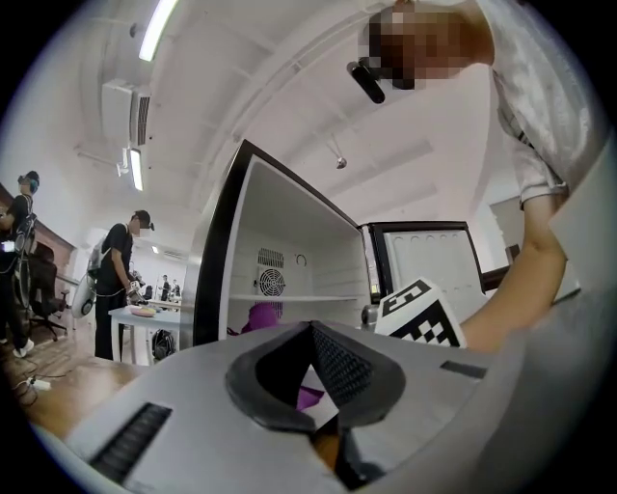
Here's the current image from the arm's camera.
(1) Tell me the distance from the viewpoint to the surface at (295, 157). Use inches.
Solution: approximately 107 in
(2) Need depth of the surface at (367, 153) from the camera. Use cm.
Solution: approximately 262 cm
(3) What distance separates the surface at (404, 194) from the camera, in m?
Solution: approximately 3.43 m
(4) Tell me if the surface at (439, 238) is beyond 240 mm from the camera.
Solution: yes
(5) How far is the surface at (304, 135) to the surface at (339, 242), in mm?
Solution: approximately 2711 mm
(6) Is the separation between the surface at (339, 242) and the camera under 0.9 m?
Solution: yes
